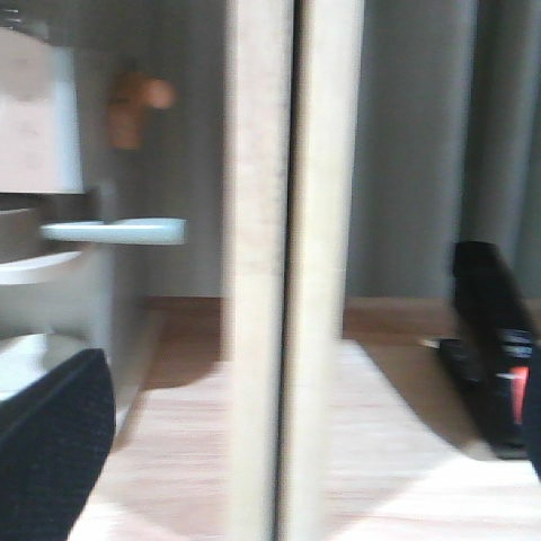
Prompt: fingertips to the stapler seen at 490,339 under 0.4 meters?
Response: Yes.

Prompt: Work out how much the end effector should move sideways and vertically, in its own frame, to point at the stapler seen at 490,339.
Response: Right by 0.104 meters; down by 0.101 meters.

